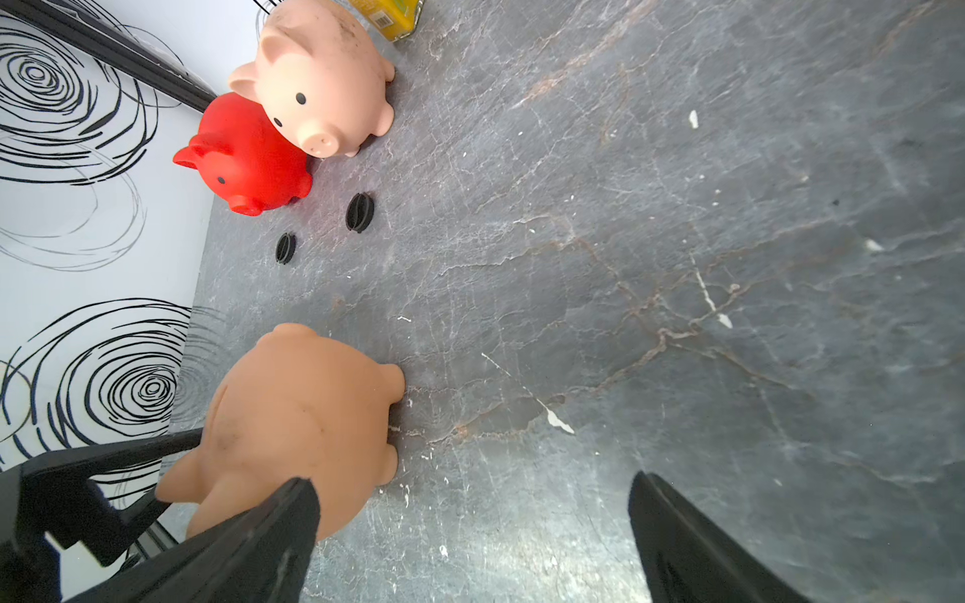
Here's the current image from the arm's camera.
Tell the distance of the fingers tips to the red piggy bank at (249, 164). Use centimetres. That's about 37.8 cm.
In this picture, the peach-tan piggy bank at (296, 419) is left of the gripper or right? Pretty sure it's left.
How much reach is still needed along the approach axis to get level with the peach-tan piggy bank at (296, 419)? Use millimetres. I'd say 69 mm.
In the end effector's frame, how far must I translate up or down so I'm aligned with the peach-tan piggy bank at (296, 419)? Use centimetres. Go 4.4 cm down.
